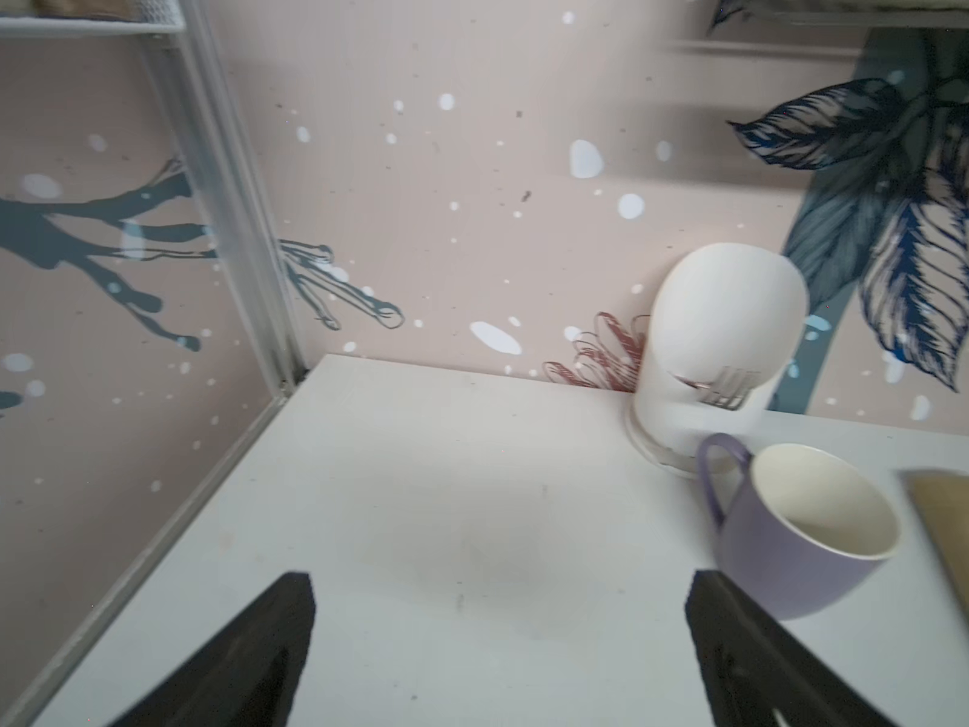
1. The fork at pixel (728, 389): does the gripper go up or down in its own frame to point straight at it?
It's down in the gripper's frame.
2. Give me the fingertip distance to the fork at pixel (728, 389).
0.245 m in a straight line.
